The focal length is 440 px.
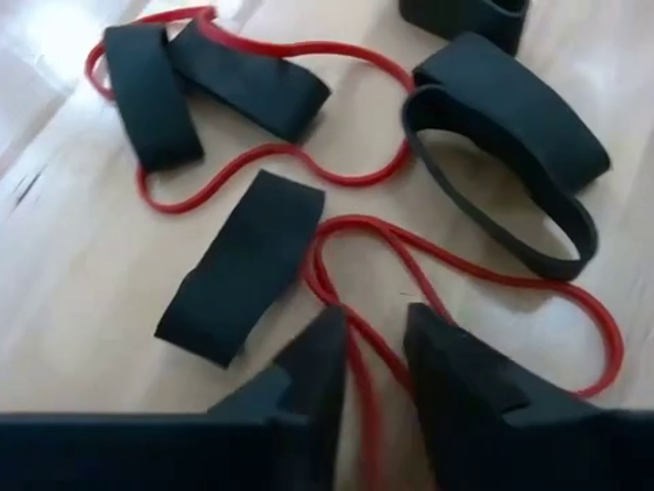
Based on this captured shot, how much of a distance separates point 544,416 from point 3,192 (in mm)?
153

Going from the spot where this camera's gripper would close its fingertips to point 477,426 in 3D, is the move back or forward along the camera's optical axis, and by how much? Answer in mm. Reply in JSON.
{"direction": "back", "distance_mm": 45}

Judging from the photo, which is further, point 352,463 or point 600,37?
point 600,37

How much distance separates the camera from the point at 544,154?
0.095m

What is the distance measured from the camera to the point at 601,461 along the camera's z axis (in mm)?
38

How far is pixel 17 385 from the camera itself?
0.369 ft

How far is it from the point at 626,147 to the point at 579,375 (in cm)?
5.9

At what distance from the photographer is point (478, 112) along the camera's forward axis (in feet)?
0.323

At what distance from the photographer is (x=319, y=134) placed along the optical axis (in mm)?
123

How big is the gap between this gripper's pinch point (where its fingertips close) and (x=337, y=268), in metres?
0.018

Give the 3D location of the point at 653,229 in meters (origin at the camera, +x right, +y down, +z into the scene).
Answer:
(0.076, -0.004, 0.100)

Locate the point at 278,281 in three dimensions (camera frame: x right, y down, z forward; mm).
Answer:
(-10, 8, 96)

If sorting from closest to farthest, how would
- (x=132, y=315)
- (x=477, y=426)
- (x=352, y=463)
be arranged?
(x=477, y=426) → (x=352, y=463) → (x=132, y=315)

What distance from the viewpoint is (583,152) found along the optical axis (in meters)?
0.098

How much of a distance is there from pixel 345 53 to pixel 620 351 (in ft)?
0.341

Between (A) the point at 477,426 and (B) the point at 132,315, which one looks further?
(B) the point at 132,315

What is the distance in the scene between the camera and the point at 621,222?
0.334ft

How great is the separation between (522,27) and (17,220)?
0.151 meters

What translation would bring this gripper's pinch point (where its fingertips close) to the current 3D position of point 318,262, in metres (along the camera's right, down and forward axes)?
(-0.016, -0.016, 0.000)

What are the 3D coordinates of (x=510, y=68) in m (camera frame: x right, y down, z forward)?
(0.044, -0.042, 0.104)

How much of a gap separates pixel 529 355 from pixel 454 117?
0.057 meters

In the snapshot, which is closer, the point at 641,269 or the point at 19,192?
the point at 641,269

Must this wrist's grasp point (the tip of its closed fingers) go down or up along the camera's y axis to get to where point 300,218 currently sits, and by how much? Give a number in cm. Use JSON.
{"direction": "up", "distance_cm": 2.6}

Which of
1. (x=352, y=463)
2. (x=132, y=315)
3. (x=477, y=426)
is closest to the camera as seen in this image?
(x=477, y=426)

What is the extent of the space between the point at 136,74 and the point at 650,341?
140 millimetres

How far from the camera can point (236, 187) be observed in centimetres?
12.2

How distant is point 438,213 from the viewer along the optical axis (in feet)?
0.360
